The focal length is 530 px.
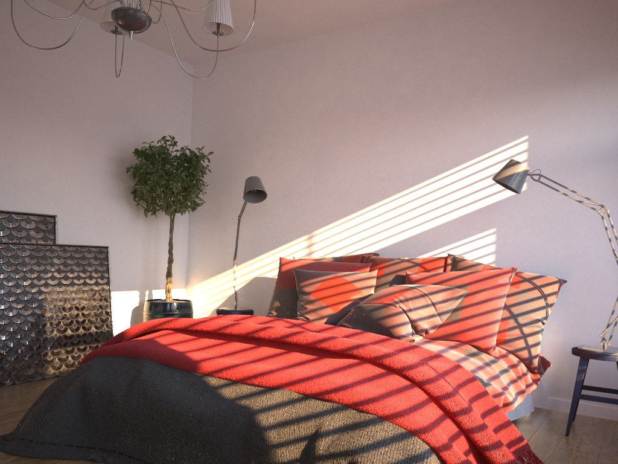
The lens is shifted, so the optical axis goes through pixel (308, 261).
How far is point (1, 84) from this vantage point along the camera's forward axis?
154 inches

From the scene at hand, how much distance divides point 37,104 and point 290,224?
223 centimetres

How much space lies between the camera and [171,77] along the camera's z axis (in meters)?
5.26

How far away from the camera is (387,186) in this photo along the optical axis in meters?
4.29

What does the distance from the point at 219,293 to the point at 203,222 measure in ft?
2.44

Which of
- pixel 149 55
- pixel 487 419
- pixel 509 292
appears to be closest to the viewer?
pixel 487 419

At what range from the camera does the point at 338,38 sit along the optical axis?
456 centimetres

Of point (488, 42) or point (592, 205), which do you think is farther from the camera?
point (488, 42)

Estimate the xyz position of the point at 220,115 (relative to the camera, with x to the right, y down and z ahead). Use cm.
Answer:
(-87, -144, 529)

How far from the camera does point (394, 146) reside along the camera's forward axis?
14.0 feet

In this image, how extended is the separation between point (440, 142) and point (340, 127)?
90cm

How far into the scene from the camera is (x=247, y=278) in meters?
5.07

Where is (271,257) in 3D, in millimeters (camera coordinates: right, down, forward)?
(-347, -40, 4918)

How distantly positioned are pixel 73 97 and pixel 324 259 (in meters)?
2.46

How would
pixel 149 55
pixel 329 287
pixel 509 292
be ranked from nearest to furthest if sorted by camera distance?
pixel 509 292 < pixel 329 287 < pixel 149 55

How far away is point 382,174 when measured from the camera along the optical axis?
432 cm

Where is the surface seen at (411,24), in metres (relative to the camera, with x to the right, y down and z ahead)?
(0.81, -1.86, 4.19)

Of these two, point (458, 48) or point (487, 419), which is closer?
point (487, 419)

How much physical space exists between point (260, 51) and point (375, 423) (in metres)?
4.12

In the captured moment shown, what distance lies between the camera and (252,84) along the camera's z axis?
16.6 feet

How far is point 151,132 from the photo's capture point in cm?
507

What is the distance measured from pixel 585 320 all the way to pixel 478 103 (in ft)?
5.56

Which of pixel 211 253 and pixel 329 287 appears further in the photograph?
pixel 211 253
